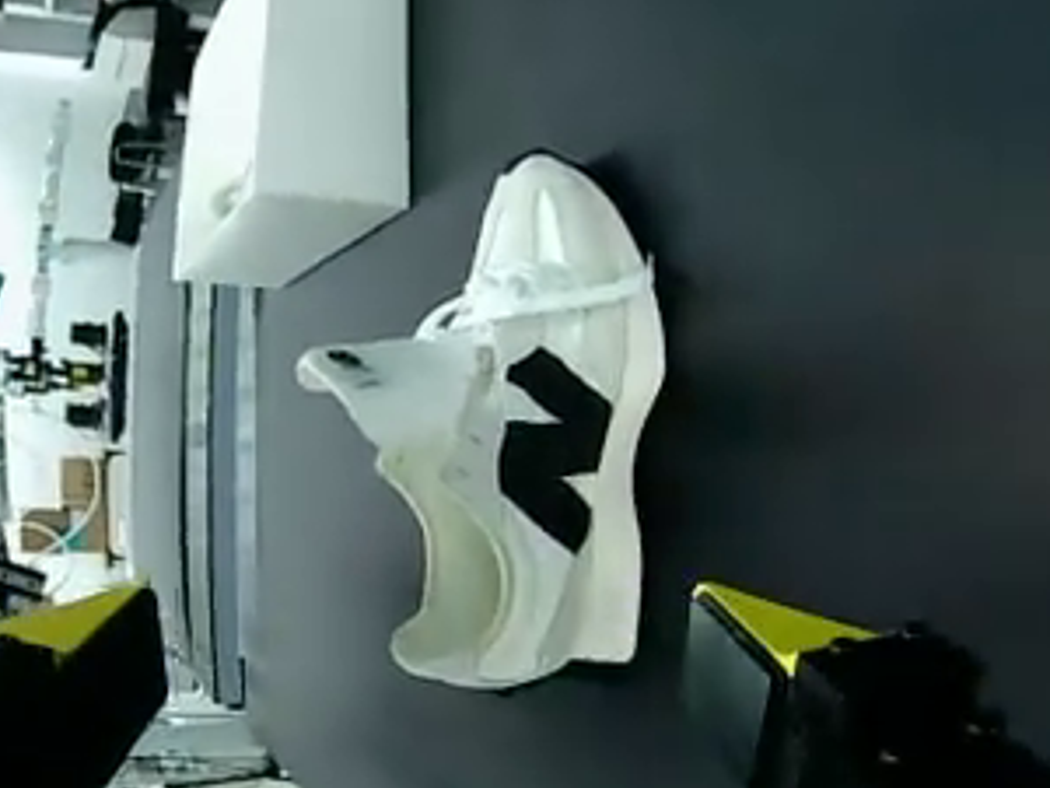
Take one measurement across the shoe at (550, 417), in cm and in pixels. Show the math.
Actual size ≈ 15.1 cm
Edges: (383, 475), (658, 381)
Apparent size = √((658 − 383)² + (475 − 381)²) = 291 px
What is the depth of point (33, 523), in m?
3.93
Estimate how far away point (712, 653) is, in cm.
9.5
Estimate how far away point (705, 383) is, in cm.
34.2
